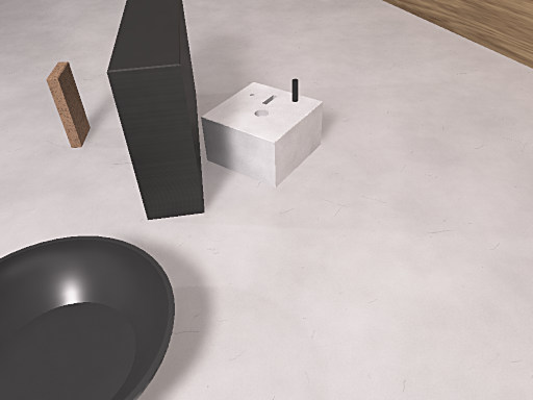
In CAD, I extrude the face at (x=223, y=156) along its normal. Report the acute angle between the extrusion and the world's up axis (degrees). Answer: 90
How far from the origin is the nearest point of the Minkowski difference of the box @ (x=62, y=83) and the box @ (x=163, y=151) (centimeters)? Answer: 6
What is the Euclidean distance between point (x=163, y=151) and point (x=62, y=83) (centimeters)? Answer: 15
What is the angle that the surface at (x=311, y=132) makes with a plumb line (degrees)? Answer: 0
